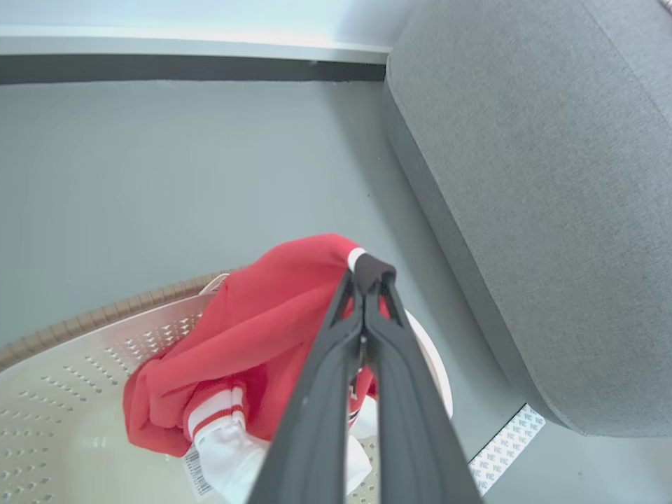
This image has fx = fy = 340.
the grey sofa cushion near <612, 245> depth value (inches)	11
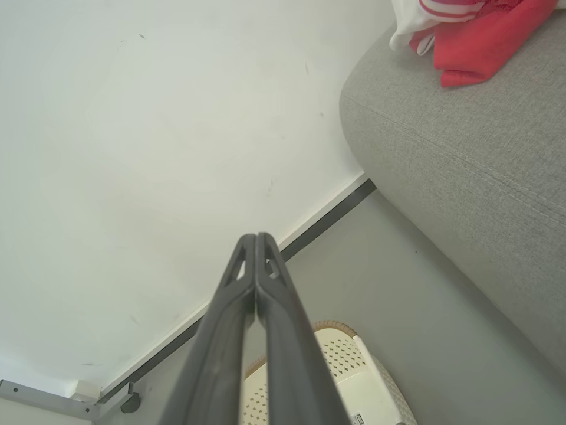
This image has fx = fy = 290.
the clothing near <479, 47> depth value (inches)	10
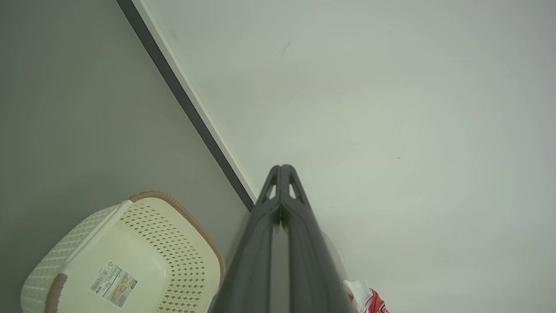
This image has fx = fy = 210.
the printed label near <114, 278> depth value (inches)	16
